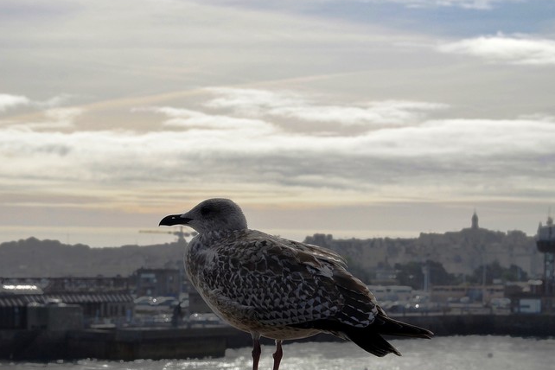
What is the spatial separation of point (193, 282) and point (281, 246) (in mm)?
559

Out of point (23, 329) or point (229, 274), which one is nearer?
point (229, 274)

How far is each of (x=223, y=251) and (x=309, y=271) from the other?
0.41 metres

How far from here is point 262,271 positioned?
5127 mm

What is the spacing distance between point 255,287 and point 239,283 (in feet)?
0.26

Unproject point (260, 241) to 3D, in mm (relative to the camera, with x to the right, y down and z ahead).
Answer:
(-73, 247, 5252)

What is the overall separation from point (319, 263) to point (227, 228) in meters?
0.49

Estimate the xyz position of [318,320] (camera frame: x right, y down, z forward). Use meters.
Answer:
(0.17, 0.56, 5.02)

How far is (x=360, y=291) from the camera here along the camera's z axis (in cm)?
504

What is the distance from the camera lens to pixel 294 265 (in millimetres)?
5139

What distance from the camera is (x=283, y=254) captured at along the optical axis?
5.16 metres

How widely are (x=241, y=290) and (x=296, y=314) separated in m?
0.26

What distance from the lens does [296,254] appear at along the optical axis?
520 cm

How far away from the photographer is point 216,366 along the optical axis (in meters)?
74.3

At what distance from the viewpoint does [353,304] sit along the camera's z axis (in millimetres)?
4962

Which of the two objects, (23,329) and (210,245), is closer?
(210,245)

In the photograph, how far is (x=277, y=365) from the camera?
4363 millimetres

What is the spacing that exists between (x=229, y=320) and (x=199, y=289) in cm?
33

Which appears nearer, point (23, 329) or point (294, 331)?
point (294, 331)

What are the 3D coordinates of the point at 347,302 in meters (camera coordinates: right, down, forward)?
(0.29, 0.48, 4.98)

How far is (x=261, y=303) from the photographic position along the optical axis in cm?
511
